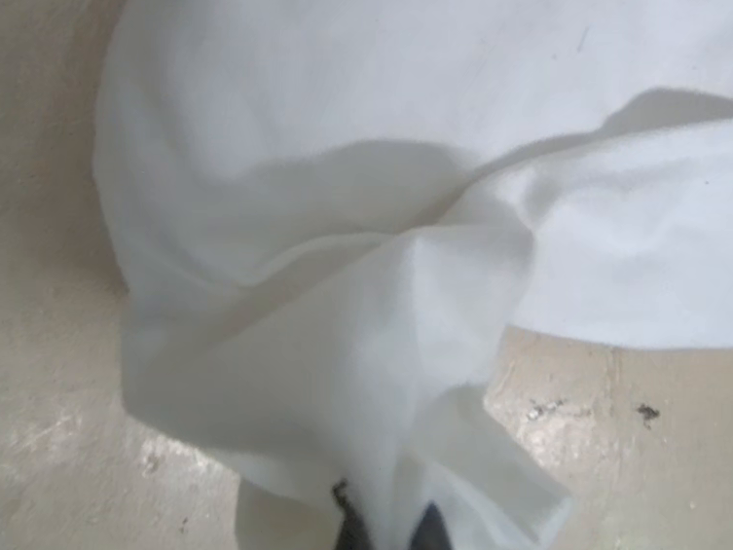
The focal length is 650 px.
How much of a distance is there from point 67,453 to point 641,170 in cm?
15.1

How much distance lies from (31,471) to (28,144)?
6.9cm

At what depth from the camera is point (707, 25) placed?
6.16 inches

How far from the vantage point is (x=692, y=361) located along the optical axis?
0.636 ft

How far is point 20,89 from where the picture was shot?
0.449ft

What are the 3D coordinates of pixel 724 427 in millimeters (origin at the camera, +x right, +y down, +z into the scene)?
(108, 41, 203)

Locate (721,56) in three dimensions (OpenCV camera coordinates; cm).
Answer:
(9.3, -5.4, 16.1)

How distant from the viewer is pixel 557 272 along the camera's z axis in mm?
169

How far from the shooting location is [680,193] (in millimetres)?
169

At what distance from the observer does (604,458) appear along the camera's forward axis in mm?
194

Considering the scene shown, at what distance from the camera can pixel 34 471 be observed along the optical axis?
0.16 meters

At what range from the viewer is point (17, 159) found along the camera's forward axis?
140mm

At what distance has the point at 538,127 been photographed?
6.10 inches

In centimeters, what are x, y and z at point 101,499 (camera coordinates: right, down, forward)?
(-6.1, 4.6, 16.4)
